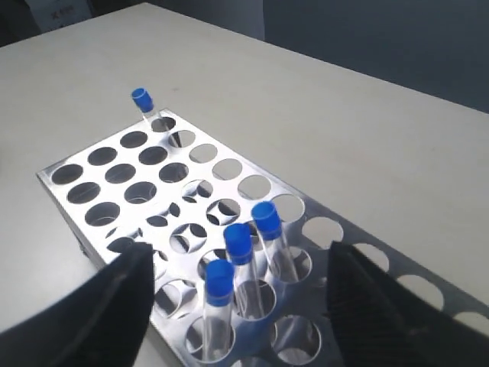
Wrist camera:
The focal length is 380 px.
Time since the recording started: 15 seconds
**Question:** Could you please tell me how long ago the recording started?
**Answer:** The recording started 15 seconds ago.

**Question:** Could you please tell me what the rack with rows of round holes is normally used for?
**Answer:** Holding tubes upright

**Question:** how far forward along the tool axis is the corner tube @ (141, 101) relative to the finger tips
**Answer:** 17.0 cm

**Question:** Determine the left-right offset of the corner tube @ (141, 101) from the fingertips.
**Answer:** Left 7.1 cm

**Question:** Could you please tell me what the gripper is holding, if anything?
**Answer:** Nothing, as far as visible

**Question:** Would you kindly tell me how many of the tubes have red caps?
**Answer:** None; the caps are blue

